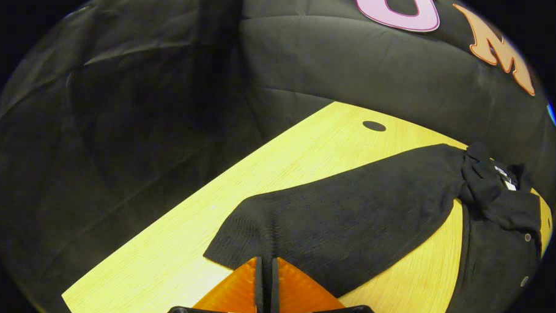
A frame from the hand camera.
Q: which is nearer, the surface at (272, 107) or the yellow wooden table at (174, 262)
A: the yellow wooden table at (174, 262)
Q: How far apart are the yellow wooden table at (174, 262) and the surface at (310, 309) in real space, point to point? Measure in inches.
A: 4.5 in
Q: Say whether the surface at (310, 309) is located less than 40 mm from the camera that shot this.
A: nope
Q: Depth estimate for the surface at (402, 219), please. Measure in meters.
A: 0.157 m
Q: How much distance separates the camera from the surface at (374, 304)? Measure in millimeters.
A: 87 mm
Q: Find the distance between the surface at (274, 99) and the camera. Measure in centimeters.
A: 65.3 cm
